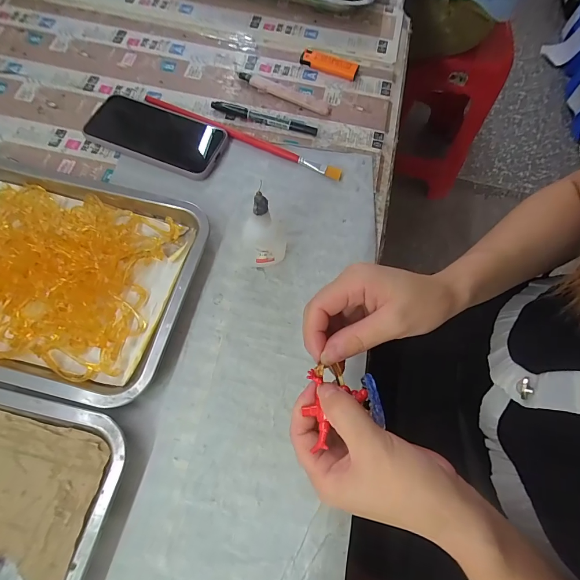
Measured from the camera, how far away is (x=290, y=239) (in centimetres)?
36.8

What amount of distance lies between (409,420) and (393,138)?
1.135 ft

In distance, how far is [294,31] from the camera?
0.516m

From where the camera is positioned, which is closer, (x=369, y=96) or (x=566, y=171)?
(x=369, y=96)

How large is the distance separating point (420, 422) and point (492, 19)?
1.041m

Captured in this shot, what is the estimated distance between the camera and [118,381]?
30.3cm

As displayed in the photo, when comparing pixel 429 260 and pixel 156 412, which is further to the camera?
pixel 429 260

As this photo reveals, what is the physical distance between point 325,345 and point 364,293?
4.3 cm

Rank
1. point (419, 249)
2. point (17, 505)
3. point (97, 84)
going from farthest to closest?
1. point (419, 249)
2. point (97, 84)
3. point (17, 505)

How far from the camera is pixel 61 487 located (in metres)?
0.270

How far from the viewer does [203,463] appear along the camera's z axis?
28.2cm

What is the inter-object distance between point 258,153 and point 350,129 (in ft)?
0.411

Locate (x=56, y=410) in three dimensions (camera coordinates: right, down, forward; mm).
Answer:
(-191, 98, 276)

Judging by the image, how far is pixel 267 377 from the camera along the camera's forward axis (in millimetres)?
312

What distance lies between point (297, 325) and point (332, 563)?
19.1cm

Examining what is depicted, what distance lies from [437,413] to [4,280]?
1.404 ft

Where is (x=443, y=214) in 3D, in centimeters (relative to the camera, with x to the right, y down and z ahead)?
(62.7, -30.8, 137.8)

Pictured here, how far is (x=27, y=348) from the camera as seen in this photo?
0.982ft

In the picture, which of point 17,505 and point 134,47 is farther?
point 134,47

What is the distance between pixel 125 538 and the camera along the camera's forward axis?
26.0 cm

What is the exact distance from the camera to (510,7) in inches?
32.75

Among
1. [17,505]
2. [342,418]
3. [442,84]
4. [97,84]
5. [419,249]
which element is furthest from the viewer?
[419,249]

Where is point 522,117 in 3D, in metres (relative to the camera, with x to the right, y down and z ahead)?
(1.118, -0.828, 1.626)
